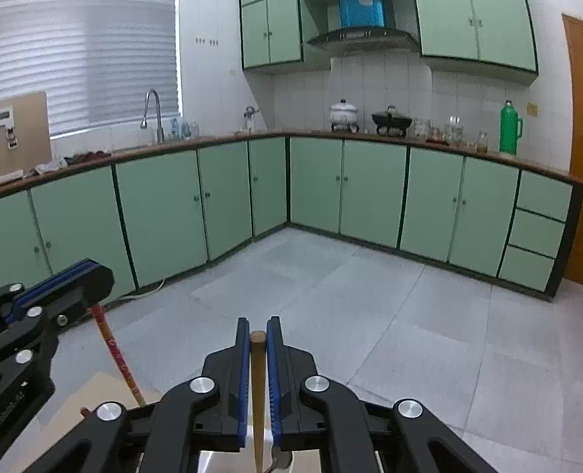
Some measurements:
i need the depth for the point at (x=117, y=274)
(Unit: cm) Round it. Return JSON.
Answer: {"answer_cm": 132}
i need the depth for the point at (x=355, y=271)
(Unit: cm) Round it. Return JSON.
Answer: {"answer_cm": 178}
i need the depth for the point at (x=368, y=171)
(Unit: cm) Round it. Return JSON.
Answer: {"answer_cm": 191}
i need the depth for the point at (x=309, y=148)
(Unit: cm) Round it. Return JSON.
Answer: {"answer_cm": 213}
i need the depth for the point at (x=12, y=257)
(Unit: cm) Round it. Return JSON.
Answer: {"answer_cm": 86}
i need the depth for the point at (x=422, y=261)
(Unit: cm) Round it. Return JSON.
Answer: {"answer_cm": 188}
